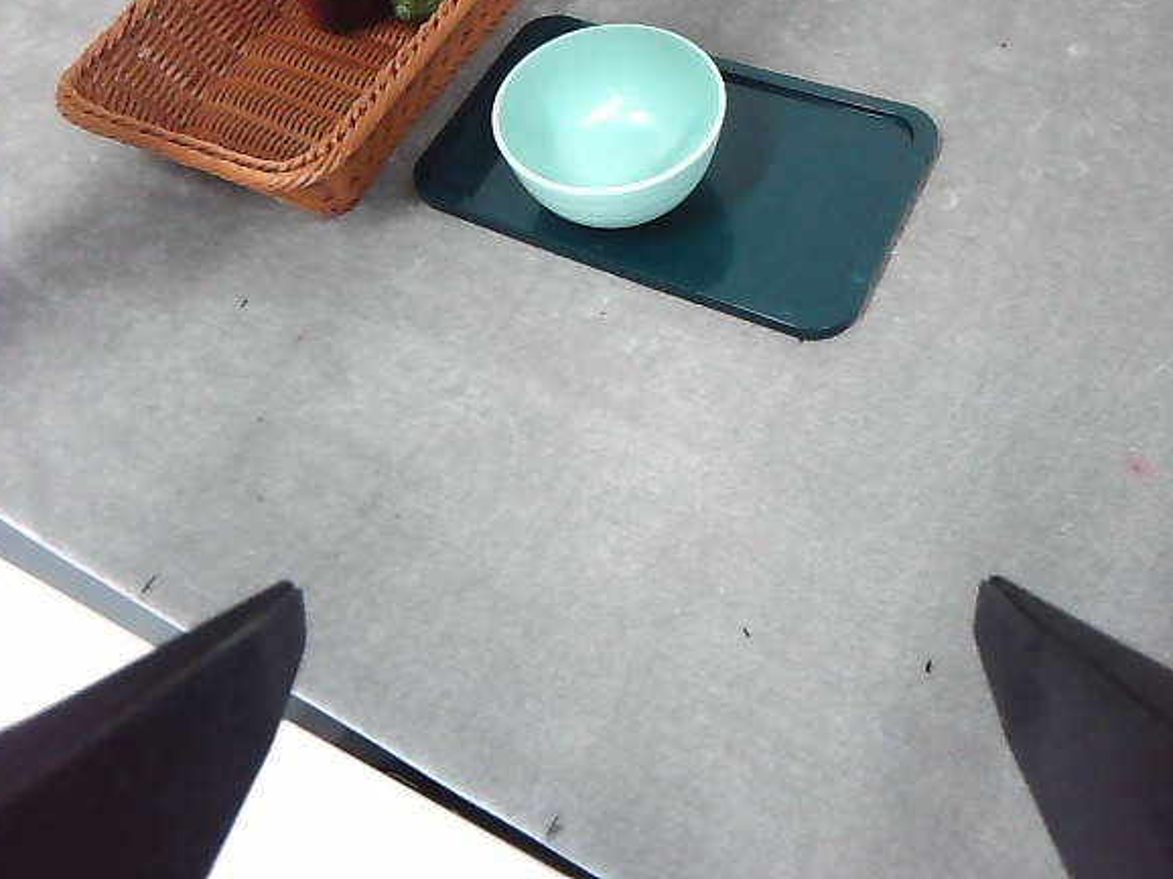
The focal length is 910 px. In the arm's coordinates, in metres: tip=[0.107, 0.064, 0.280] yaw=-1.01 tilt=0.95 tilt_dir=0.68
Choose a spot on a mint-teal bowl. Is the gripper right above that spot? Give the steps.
Mint-teal bowl: pixel (607, 118)
Spot straight below the gripper: (744, 845)
Offset right in the image ≈ -0.055 m
Offset up in the image ≈ 0.363 m
Image right, in the arm's axes = (cos(yaw), sin(yaw)) = (cos(-1.01), sin(-1.01)) = (0.532, -0.847)
Image up, in the arm's axes = (-sin(yaw), cos(yaw)) = (0.847, 0.532)
Move = offset right · image right + offset up · image up = -0.055 · (0.532, -0.847) + 0.363 · (0.847, 0.532) = (0.278, 0.240) m
Goal = tip + move = (0.107, 0.064) + (0.278, 0.240) = (0.385, 0.304) m
Length of the move = √(0.278² + 0.240²) = 0.367 m
Lined up (within 0.02 m)? 0.367 ≥ 0.02, so no
